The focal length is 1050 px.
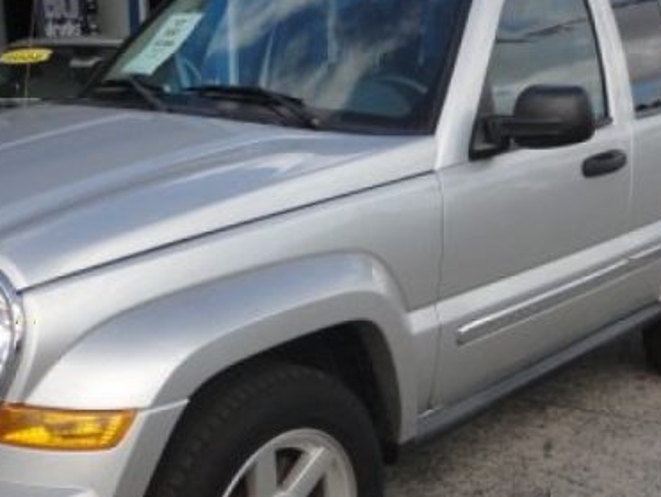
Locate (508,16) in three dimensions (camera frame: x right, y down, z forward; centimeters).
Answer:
(60, -77, 348)

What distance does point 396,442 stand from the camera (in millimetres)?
3096

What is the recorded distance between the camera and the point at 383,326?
288 centimetres

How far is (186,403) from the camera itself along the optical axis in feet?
7.67

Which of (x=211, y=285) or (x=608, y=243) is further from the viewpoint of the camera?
(x=608, y=243)

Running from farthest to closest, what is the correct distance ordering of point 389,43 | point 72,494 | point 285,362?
1. point 389,43
2. point 285,362
3. point 72,494

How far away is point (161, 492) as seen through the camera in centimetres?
239

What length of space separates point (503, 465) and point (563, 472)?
0.23m

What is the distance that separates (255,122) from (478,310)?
35.7 inches

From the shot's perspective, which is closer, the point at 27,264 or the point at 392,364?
the point at 27,264

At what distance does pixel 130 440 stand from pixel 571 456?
242cm

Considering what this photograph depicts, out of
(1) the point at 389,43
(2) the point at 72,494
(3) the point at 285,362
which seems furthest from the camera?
(1) the point at 389,43

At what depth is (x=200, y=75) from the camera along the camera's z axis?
366cm

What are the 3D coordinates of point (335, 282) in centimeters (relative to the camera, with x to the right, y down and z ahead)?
(2, 9, 270)

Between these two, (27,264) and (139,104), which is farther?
(139,104)

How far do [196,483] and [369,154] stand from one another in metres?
1.04

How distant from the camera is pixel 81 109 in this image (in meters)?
3.60

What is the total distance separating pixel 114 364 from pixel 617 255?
232 centimetres

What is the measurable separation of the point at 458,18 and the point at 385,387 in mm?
1196

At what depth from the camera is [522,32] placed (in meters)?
3.55

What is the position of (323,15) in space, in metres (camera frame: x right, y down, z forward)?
(-0.02, -0.79, 3.56)

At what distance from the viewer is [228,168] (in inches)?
109

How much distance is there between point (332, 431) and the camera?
9.01 ft
